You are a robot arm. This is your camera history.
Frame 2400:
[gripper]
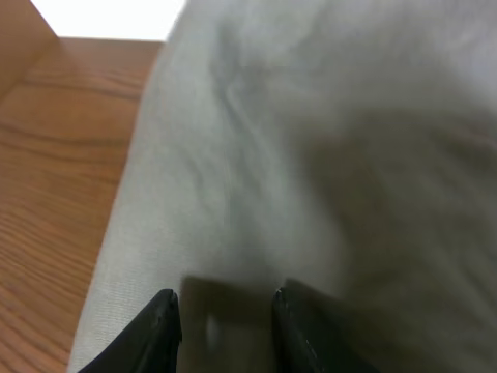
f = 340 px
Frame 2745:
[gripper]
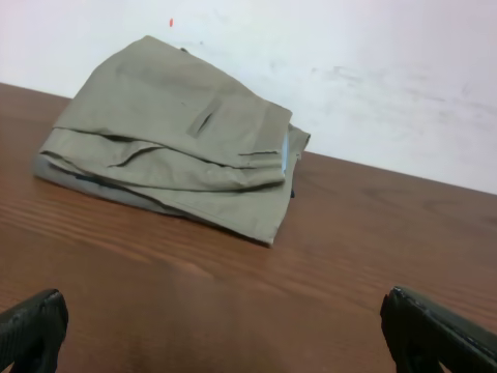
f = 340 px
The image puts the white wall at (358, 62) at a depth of 0.530 meters.
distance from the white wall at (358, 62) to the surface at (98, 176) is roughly 0.417 meters
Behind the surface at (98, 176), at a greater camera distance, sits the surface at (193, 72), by 0.111 meters.
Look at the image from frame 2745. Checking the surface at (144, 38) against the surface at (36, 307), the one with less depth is the surface at (36, 307).
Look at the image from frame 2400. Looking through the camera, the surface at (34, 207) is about 0.259 meters away.
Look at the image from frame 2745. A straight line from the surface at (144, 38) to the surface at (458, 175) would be 0.572 meters long.
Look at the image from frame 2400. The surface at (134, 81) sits 0.316 meters from the camera.
